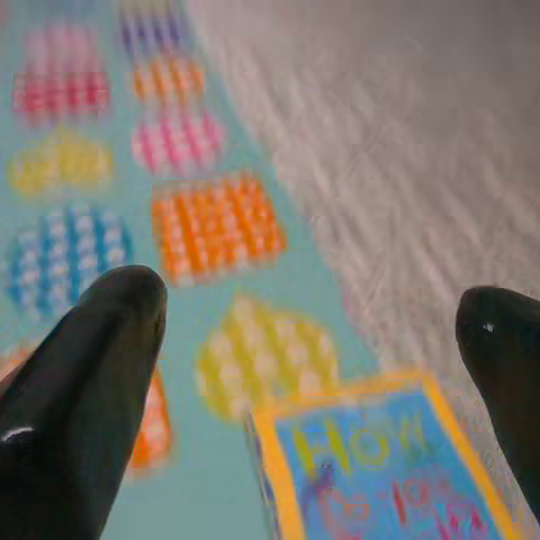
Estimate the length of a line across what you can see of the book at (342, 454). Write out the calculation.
Physical size ≈ 15.8 cm
Opposite edges: (260, 454), (476, 454)
Apparent size = 476 - 260 = 216 px
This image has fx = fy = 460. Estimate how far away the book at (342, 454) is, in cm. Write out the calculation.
Distance from the camera = focal length × physical size / apparent size = 460 × 15.8 / 216 = 33.6 cm
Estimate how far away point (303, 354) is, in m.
0.391
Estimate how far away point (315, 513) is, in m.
0.307
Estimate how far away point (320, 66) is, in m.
0.721
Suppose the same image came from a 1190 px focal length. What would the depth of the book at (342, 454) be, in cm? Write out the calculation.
Distance from the camera = focal length × physical size / apparent size = 1190 × 15.8 / 216 = 87.0 cm
